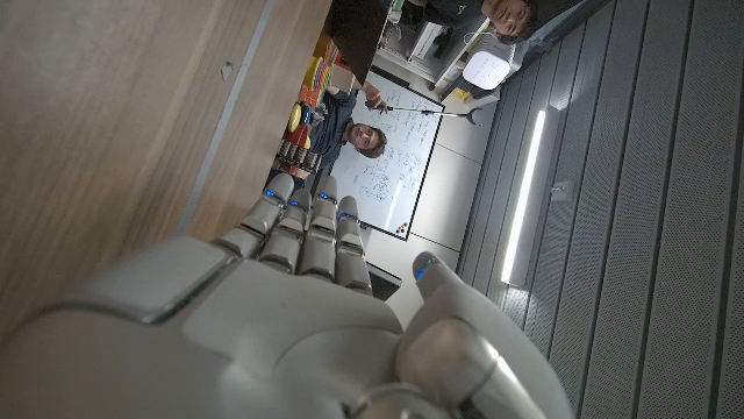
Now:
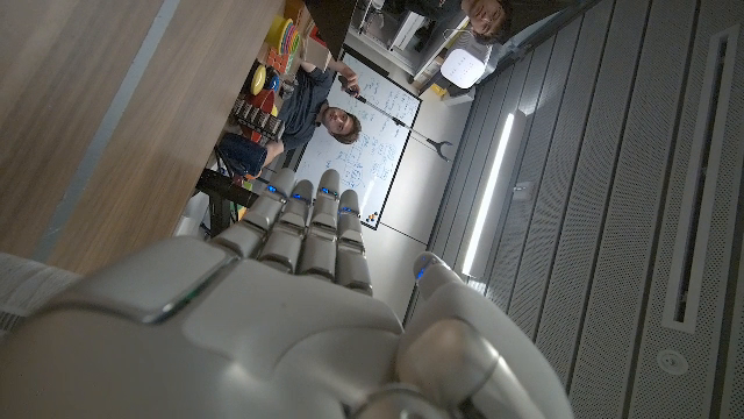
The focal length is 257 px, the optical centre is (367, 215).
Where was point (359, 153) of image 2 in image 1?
[385, 165]
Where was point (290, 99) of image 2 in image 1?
[318, 124]
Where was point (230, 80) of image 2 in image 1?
[278, 125]
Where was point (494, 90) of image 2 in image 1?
[520, 87]
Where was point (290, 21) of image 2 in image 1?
[320, 59]
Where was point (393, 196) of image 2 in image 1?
[422, 205]
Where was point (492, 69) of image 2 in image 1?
[517, 66]
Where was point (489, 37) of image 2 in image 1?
[516, 37]
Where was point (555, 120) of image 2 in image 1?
[592, 113]
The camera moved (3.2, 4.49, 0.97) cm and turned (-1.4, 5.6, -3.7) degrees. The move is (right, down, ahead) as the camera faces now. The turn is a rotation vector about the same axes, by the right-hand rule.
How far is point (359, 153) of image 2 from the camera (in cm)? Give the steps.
Match in image 1: (385, 165)
Lens distortion: small
Corrected for the turn = (385, 165) rotated by (1.4, -5.6, 3.7) degrees = (363, 159)
Disparity in y = 159 - 153 = 6 px, too small to triangulate
Depth ≈ 213.6 cm
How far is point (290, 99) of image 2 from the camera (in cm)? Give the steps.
Match in image 1: (318, 124)
Lens distortion: small, but non-square pixels can throw off triangulation
Depth ≈ 139.5 cm
